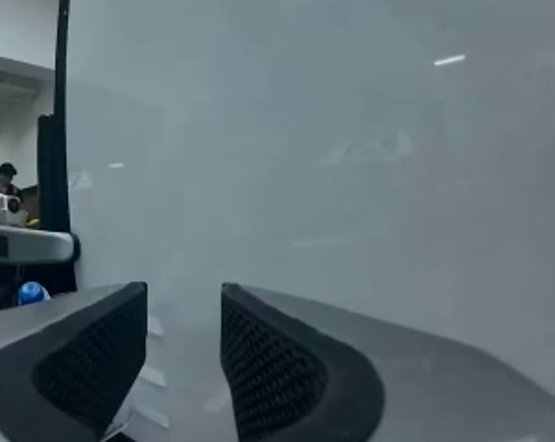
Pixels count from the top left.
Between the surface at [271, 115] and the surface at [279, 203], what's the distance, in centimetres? 4.2 cm
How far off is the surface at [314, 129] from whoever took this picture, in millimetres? 122 mm
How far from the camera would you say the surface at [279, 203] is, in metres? 0.134 m
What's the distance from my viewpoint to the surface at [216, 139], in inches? 5.5 in
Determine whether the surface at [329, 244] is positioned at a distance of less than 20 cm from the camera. yes
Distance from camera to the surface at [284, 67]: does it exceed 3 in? yes
